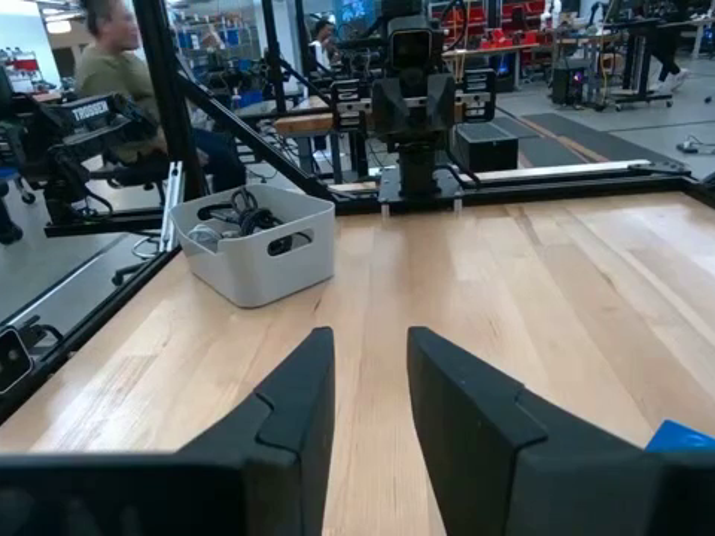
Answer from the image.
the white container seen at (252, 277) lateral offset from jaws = Left: 9.3 centimeters
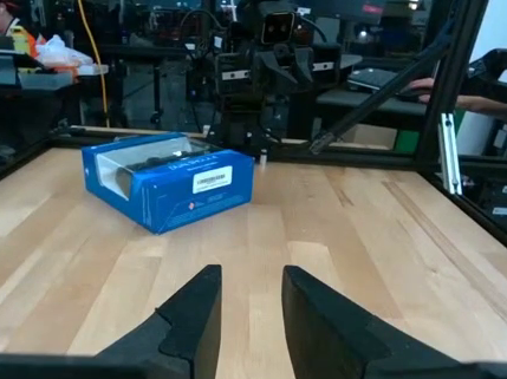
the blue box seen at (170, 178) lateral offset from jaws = Left: 6.7 centimeters
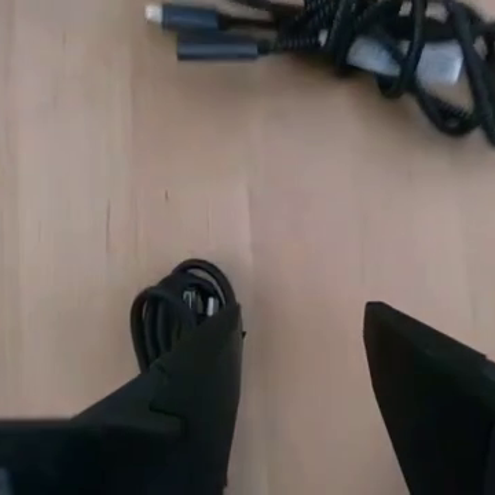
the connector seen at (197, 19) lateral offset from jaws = Left: 3.6 centimeters
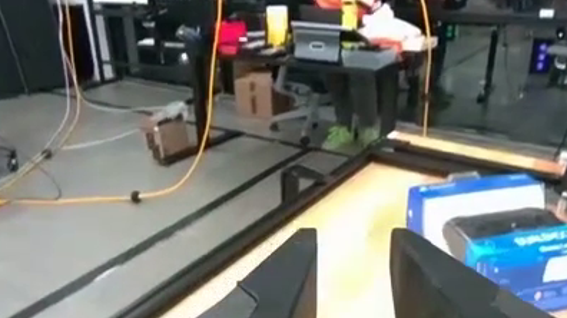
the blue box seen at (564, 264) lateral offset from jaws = Right: 23.4 centimeters
